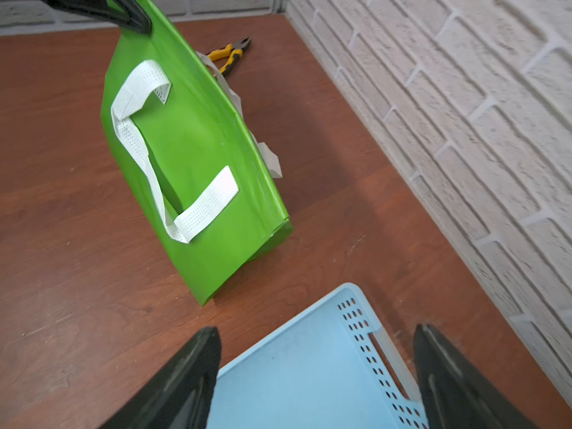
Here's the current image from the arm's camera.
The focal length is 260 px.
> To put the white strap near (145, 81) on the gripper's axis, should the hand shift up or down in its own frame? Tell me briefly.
The gripper should go up.
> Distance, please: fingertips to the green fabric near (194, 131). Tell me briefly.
Close to 213 millimeters.
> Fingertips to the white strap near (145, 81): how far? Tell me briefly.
roughly 266 millimeters
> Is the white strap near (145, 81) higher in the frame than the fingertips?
Yes.
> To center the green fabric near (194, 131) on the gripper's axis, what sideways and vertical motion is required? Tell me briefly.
Shift 117 millimeters left and 30 millimeters up.
